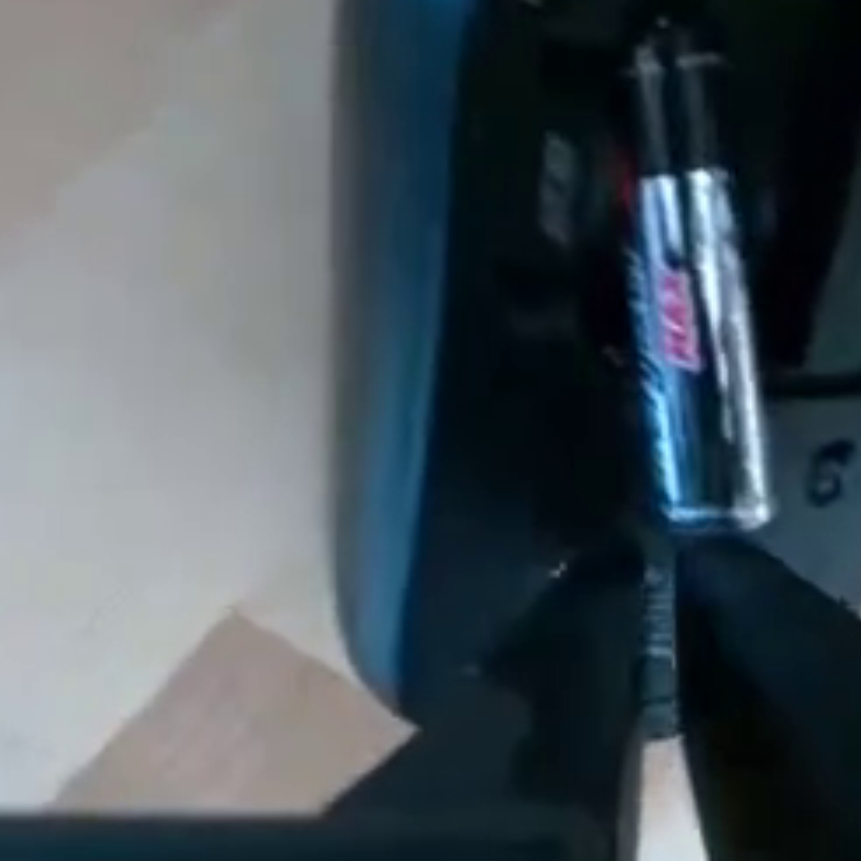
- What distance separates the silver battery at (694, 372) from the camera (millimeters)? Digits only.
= 100
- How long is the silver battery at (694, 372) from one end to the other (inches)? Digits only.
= 1.7
